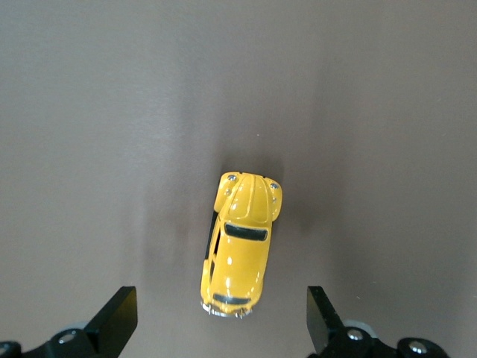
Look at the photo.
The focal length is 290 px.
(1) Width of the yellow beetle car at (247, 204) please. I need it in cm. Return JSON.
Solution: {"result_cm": 4.3}
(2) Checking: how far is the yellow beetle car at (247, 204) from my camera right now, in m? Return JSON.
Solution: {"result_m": 0.198}
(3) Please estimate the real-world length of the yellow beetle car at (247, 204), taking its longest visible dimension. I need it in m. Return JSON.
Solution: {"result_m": 0.106}
